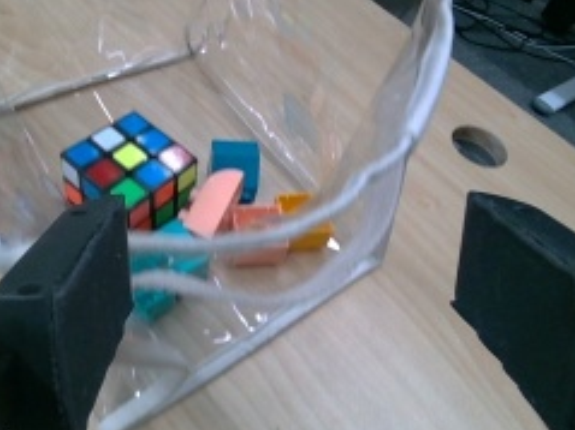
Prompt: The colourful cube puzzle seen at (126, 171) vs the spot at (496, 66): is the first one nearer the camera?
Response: yes

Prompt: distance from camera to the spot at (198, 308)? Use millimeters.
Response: About 307 millimeters from the camera.

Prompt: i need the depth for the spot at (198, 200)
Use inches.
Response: 12.0 inches, roughly.

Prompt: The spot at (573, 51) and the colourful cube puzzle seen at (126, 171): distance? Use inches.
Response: About 83.7 inches.

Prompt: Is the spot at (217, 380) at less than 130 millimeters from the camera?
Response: no

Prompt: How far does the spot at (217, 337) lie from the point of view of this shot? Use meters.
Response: Around 0.300 meters.

